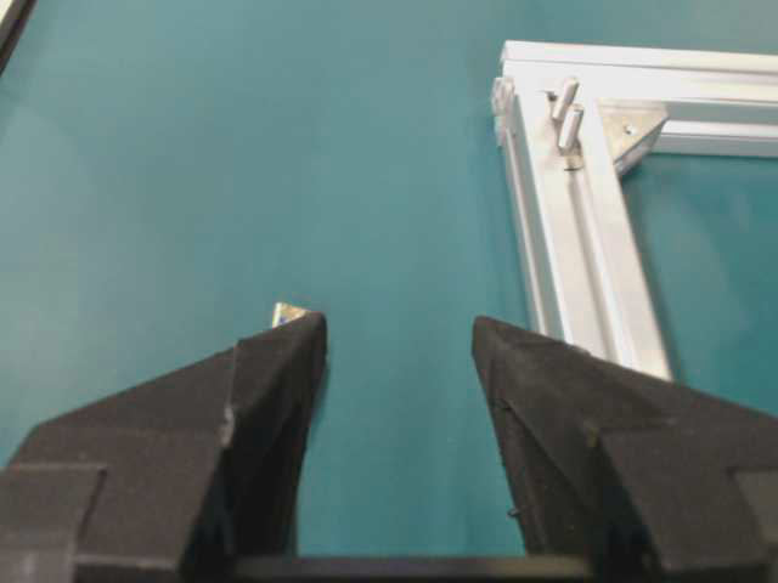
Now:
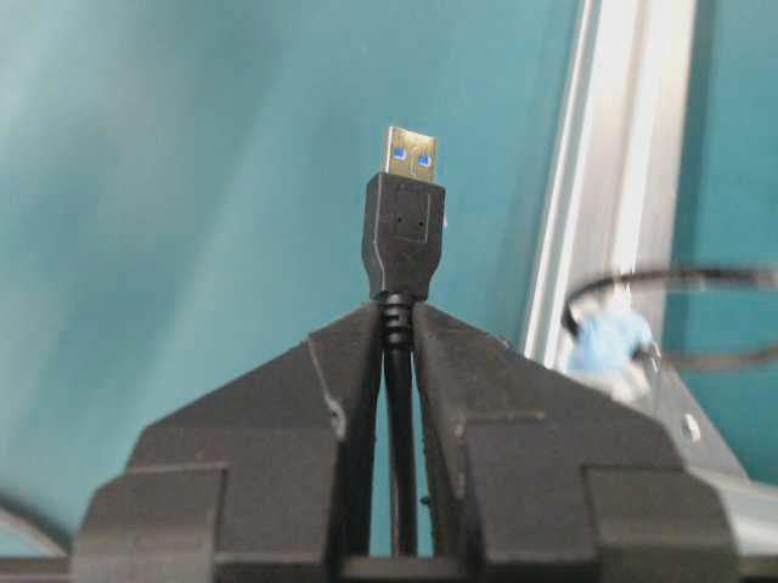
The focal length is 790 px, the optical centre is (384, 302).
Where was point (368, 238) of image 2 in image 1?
moved
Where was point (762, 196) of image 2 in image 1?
out of view
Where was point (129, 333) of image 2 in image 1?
out of view
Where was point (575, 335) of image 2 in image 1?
out of view
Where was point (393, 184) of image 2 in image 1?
moved
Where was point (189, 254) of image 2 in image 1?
out of view
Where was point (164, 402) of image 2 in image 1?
out of view
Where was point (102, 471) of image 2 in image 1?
out of view
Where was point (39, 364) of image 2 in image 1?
out of view
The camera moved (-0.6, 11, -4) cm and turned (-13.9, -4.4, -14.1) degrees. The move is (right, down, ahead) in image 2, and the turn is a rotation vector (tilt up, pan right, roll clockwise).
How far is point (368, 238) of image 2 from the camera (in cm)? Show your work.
Match in image 1: it moved, so can't triangulate
Depth by eye ≈ 16.4 cm
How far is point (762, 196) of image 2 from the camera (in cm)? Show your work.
Match in image 1: out of view, so can't triangulate
Depth by eye ≈ 25.7 cm
